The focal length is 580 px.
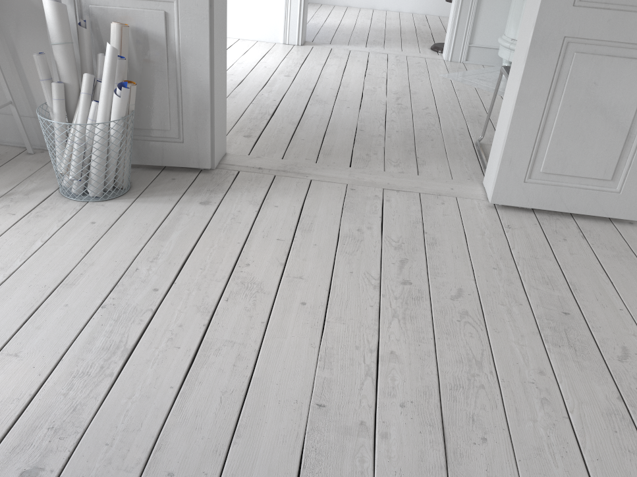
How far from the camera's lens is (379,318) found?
1.92 metres

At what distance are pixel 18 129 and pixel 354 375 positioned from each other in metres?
2.15

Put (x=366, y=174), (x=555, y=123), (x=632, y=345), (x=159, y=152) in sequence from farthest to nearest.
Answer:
(x=366, y=174), (x=159, y=152), (x=555, y=123), (x=632, y=345)

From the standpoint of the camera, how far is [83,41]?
2.38 meters

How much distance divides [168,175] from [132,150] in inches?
9.6

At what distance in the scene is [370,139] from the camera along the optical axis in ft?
11.0

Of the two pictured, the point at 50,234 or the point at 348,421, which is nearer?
the point at 348,421

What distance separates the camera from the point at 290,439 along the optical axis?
4.70 ft

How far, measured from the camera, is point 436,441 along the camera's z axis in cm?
146

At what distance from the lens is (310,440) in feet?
4.70

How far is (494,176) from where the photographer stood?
2.69 meters

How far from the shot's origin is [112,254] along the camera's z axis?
208cm

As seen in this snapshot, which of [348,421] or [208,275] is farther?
[208,275]

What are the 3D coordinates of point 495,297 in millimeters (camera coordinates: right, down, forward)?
(620, 205, 2049)

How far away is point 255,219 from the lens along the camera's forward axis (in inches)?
95.1

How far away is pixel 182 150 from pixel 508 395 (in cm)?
179

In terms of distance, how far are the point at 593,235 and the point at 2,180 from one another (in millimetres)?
2565

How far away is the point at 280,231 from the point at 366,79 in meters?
2.55

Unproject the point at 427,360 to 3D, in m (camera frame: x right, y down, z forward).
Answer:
(0.32, 0.36, 1.72)

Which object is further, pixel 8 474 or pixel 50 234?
pixel 50 234

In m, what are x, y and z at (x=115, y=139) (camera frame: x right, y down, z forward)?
(-0.81, -0.39, 2.32)

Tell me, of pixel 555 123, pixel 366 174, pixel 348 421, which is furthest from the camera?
pixel 366 174

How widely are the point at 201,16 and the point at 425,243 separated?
4.30 ft
